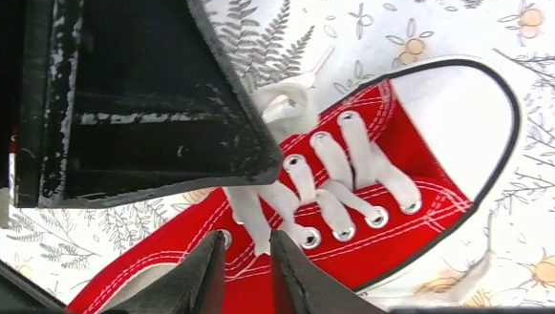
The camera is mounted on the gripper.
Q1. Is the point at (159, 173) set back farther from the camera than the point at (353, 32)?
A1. no

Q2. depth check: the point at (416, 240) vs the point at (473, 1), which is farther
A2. The point at (473, 1) is further.

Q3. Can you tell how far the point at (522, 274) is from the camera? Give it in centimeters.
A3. Depth: 21.4cm.

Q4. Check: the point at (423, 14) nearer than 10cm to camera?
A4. no

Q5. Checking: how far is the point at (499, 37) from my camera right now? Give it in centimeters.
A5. Roughly 23.7cm.

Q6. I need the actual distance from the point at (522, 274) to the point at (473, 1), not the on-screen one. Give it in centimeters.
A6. They're about 14.9cm apart.

